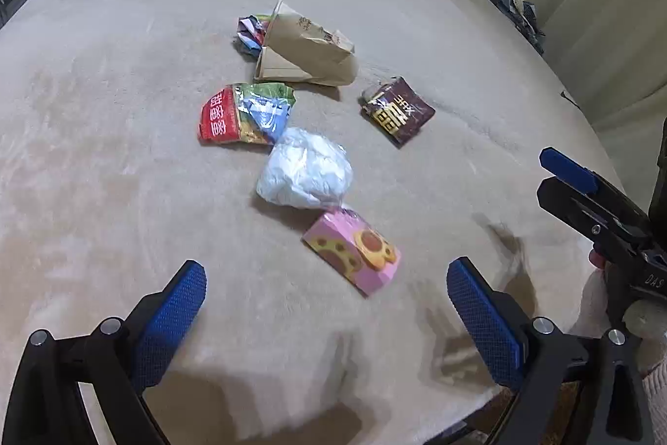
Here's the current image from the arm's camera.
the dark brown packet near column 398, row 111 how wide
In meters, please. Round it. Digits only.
0.06
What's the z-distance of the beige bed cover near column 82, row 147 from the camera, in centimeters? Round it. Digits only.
16
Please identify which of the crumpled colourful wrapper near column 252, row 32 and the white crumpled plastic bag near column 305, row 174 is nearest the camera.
white crumpled plastic bag
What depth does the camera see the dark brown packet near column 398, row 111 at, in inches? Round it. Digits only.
11
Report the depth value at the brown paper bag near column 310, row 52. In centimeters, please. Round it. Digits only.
23
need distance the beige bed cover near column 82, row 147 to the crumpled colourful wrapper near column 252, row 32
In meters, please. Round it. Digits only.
0.17
